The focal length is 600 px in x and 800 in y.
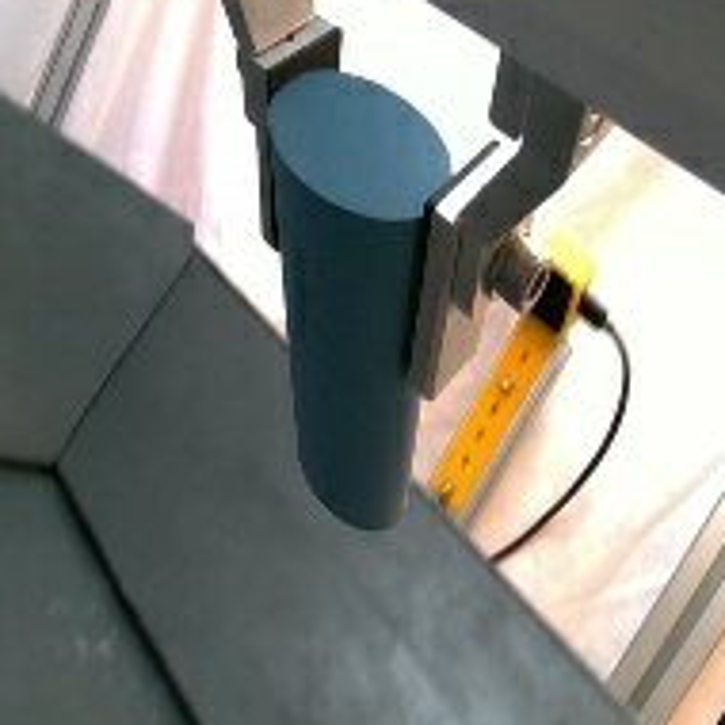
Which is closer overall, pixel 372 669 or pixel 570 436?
pixel 372 669

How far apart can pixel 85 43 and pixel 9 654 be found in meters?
0.787

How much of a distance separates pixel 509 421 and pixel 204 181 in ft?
1.493

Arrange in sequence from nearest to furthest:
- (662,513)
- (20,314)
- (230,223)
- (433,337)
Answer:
(433,337)
(20,314)
(662,513)
(230,223)

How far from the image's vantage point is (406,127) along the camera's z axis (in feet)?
0.422

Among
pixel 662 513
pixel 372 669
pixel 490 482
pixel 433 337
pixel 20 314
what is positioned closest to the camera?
pixel 433 337

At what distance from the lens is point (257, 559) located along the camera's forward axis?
0.401 m

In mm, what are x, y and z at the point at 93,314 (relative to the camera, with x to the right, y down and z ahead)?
(-221, -30, 479)

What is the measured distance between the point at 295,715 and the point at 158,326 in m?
0.293

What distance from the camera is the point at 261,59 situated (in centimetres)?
12.9

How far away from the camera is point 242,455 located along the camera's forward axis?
1.475 feet

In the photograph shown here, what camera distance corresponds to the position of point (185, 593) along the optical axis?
0.382 metres

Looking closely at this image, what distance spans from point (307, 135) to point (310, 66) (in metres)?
0.020

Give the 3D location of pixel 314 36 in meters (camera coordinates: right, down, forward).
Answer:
(-0.011, -0.054, 0.135)

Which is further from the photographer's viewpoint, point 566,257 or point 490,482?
point 490,482

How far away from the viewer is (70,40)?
0.874 metres

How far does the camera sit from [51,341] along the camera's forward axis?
0.441 m

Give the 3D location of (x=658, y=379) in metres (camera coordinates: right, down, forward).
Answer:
(0.231, 0.011, 0.482)

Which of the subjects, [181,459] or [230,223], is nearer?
[181,459]

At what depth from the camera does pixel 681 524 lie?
0.454 meters

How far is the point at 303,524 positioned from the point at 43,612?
0.561 feet

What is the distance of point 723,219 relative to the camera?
0.484 metres

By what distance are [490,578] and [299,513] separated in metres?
0.137
